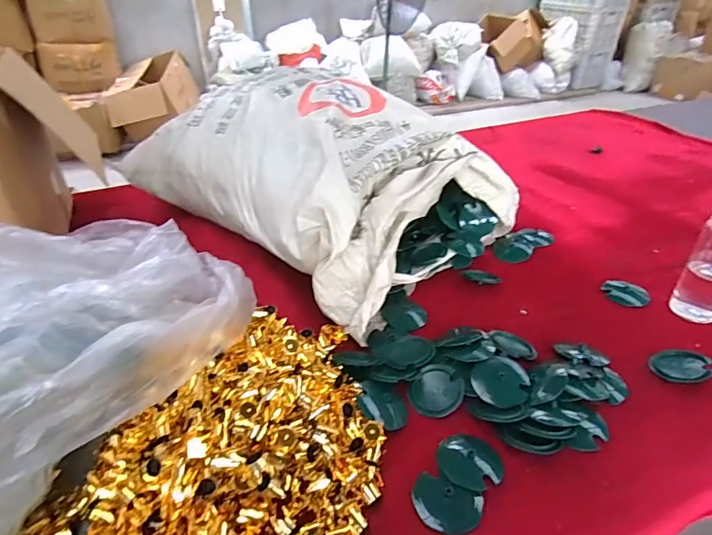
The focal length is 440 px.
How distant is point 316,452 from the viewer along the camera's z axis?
510 millimetres

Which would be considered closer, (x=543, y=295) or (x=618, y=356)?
(x=618, y=356)

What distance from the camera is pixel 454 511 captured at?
19.03 inches

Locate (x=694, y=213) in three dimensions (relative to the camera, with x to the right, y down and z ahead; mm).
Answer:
(806, -128, 1050)

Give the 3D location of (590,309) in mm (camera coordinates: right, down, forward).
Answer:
(423, 75, 793)

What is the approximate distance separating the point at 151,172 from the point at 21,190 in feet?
1.072

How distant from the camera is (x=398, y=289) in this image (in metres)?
0.819

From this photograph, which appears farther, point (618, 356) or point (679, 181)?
point (679, 181)

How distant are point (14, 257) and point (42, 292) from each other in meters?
0.051

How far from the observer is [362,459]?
1.690 ft

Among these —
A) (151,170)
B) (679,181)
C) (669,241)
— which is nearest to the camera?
(669,241)

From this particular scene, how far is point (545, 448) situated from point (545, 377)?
0.142 m

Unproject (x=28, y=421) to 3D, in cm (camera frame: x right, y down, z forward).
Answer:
(-31.7, 14.9, 42.6)

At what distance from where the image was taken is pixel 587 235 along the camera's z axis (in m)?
0.965

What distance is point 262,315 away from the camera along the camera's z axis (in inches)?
28.14

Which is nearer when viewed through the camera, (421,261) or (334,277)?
(334,277)

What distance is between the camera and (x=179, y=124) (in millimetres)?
1003

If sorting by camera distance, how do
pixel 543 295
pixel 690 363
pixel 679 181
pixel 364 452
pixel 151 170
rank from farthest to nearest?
pixel 679 181 > pixel 151 170 > pixel 543 295 > pixel 690 363 > pixel 364 452

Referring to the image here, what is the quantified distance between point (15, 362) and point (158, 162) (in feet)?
2.245

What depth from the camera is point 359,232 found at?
71.2 cm

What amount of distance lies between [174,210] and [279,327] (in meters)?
0.544

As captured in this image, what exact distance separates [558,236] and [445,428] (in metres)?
0.611

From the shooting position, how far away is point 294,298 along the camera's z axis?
83.2 cm
